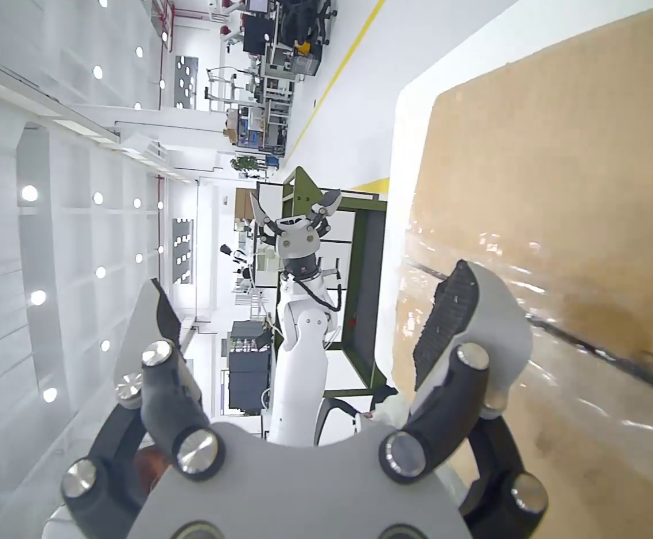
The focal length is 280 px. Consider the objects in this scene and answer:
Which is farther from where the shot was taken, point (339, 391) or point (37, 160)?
point (37, 160)

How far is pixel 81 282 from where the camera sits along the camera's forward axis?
4.18 m

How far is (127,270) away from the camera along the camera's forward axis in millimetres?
5297

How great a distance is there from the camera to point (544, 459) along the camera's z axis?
0.379 ft

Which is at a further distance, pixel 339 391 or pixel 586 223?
pixel 339 391

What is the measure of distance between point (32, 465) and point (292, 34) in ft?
21.27

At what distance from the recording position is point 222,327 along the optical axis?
20.207ft

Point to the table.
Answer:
(292, 201)

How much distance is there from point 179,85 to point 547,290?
23.044 feet

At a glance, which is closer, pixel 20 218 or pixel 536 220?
pixel 536 220

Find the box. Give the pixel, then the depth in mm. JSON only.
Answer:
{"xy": [556, 192], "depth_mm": 110}

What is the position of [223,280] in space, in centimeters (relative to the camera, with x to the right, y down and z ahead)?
(-232.3, 23.1, 597.9)

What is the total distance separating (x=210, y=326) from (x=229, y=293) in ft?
3.03

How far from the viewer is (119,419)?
7.1cm

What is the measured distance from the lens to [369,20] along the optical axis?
201.9 cm

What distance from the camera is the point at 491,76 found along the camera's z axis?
0.14 m

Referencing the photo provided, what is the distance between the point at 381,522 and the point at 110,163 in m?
6.49

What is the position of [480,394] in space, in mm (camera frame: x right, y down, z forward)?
(39, 32, 71)

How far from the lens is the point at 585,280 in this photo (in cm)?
10.1
